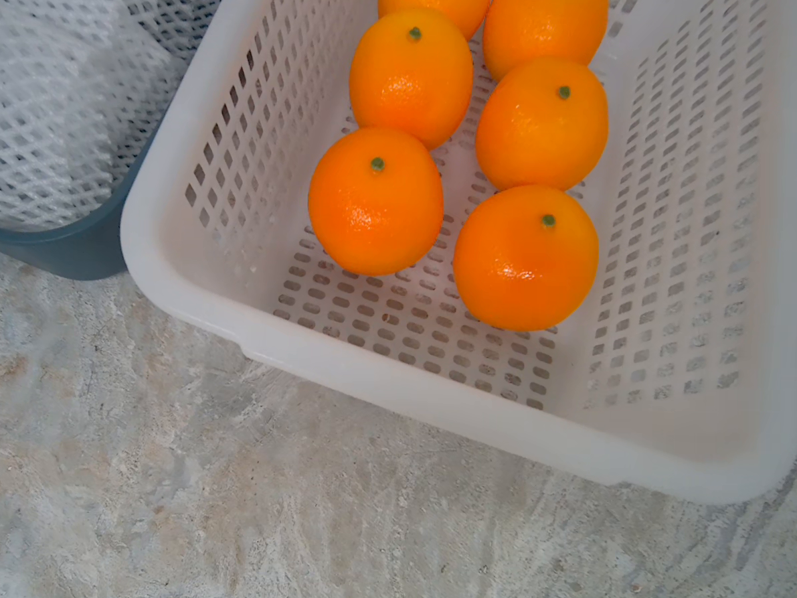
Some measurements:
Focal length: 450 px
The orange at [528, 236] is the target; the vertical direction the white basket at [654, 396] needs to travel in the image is up.
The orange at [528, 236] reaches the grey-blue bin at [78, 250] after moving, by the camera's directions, 9.2 inches to the left, 0.2 inches down and 0.1 inches forward.
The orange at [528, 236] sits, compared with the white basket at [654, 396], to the left in the photo.
